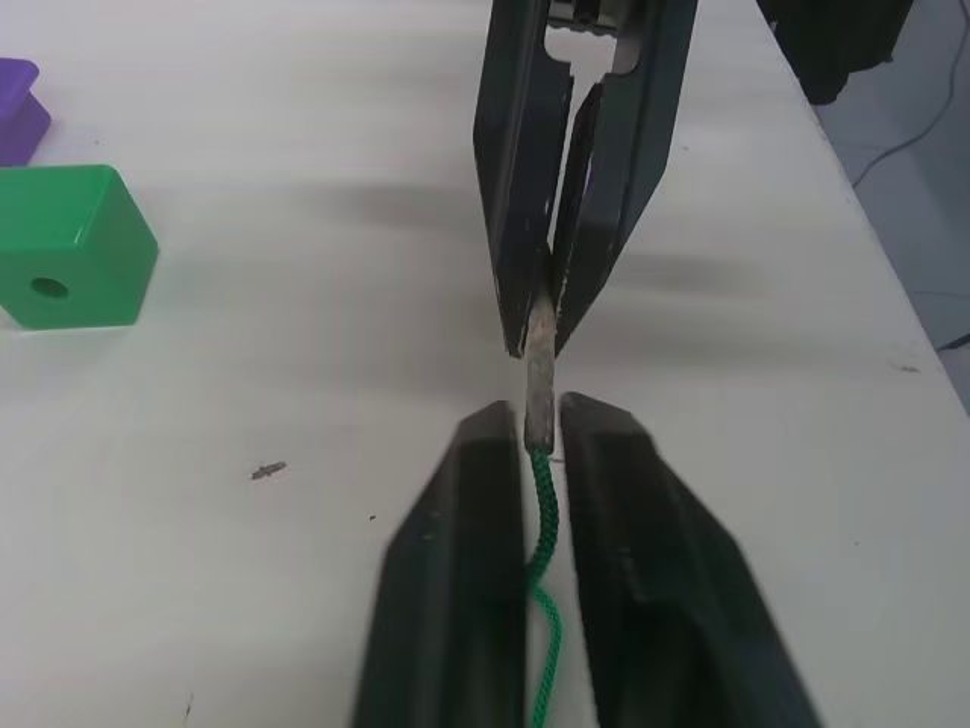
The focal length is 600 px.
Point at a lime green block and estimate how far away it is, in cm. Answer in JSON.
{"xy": [79, 249], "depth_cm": 13.1}
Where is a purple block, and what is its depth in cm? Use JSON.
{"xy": [25, 120], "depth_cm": 18.2}
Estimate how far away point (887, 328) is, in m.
0.156
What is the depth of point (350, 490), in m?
0.125
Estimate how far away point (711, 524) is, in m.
0.071
